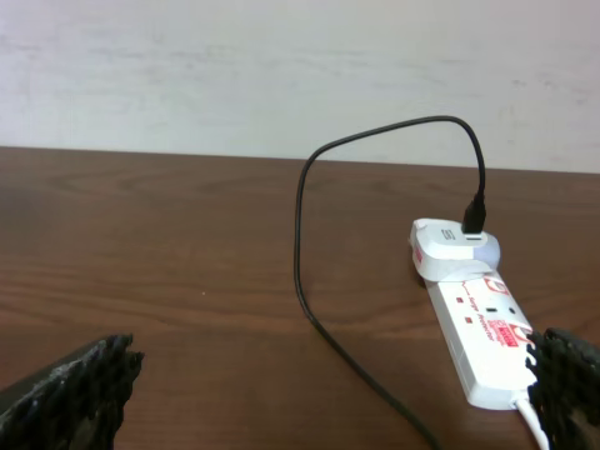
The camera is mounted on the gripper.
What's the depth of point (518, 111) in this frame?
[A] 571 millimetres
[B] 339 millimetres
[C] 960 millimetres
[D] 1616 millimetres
A
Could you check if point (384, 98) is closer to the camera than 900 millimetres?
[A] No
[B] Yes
B
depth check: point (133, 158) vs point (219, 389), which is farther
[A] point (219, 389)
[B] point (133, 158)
B
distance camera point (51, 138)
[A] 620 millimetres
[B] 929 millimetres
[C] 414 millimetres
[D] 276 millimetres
A
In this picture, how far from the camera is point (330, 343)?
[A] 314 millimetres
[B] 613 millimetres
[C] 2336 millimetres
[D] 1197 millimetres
A
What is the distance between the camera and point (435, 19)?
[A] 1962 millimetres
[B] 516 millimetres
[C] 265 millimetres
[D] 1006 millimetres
B
